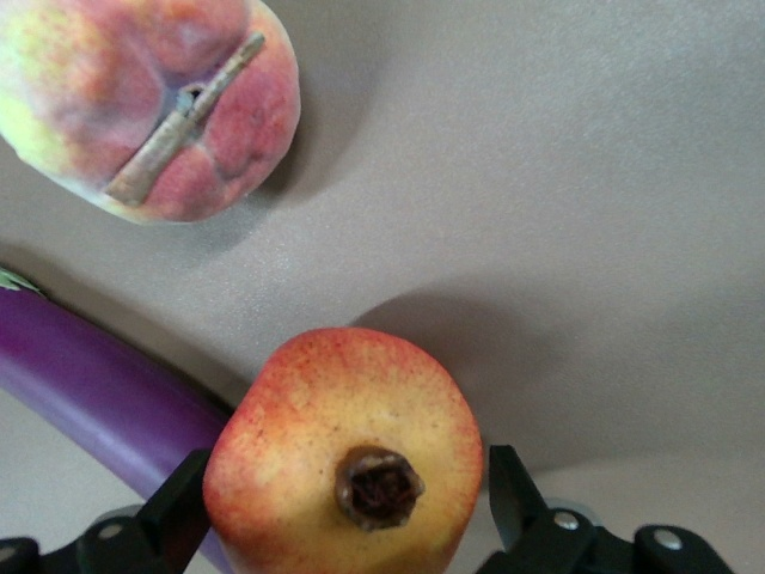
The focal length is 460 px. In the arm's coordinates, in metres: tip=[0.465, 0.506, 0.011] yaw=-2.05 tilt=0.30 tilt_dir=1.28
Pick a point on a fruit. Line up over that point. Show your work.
Fruit: pixel (312, 484)
Spot straight below the gripper: (364, 443)
Offset right in the picture ≈ 0.013 m, after correcting for the viewing angle (in raw pixels, the point is left of the landing spot)
Offset up in the picture ≈ 0.029 m, after correcting for the viewing angle (in raw pixels, the point is below the landing spot)
Picture right, in the arm's axes = (cos(yaw), sin(yaw)) = (cos(-2.05), sin(-2.05)) = (-0.461, -0.887)
Picture up, in the arm's axes = (-sin(yaw), cos(yaw)) = (0.887, -0.461)
Move = offset right × picture right + offset up × picture up = 0.013 × (-0.461, -0.887) + 0.029 × (0.887, -0.461) = (0.020, -0.025) m
Goal = tip + move = (0.465, 0.506) + (0.020, -0.025) = (0.485, 0.481) m
Distance to move = √(0.020² + (-0.025)²) = 0.032 m
Lined up before the move (within 0.02 m)? 0.032 ≥ 0.02, so no
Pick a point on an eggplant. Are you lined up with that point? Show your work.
Eggplant: pixel (126, 407)
Spot straight below the gripper: (364, 443)
Offset right in the picture ≈ -0.073 m
Offset up in the picture ≈ 0.022 m
Picture right, in the arm's axes = (cos(yaw), sin(yaw)) = (cos(-2.05), sin(-2.05)) = (-0.461, -0.887)
Picture up, in the arm's axes = (-sin(yaw), cos(yaw)) = (0.887, -0.461)
Move = offset right × picture right + offset up × picture up = -0.073 × (-0.461, -0.887) + 0.022 × (0.887, -0.461) = (0.053, 0.055) m
Goal = tip + move = (0.465, 0.506) + (0.053, 0.055) = (0.518, 0.561) m
Distance to move = √(0.053² + 0.055²) = 0.076 m
Lined up (within 0.02 m)? 0.076 ≥ 0.02, so no
